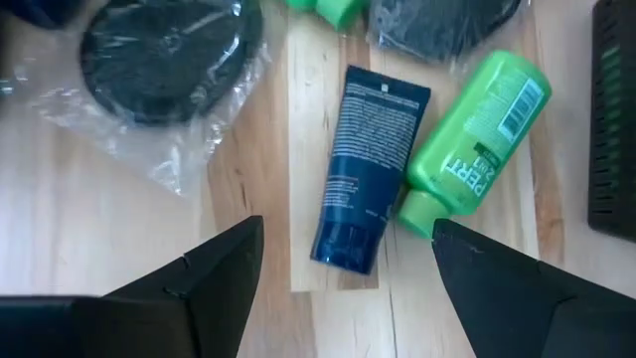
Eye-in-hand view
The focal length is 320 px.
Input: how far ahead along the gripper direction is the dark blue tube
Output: Approximately 1.4 inches
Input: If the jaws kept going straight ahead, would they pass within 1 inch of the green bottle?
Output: No
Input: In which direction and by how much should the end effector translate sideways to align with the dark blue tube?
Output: 0.3 inches to the right
